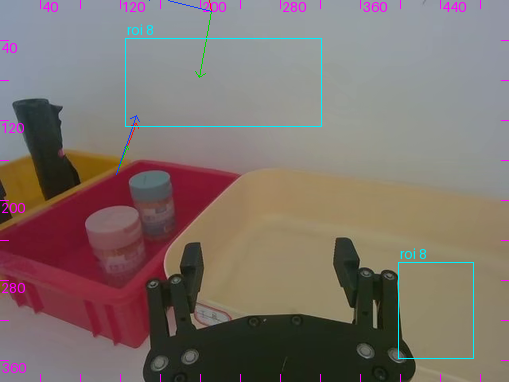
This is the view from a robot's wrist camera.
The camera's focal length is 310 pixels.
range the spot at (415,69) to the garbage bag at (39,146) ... 478 mm.
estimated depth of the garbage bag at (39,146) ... 417 mm.
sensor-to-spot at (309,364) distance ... 98 mm.
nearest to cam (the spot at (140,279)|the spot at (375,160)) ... The spot at (140,279).
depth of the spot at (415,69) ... 338 mm.
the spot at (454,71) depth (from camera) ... 324 mm.
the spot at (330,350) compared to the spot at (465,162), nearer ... The spot at (330,350).
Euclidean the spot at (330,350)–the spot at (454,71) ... 338 mm.
